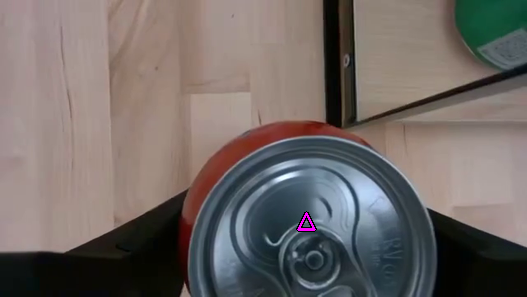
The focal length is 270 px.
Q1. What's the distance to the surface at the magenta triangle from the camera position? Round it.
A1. 7cm

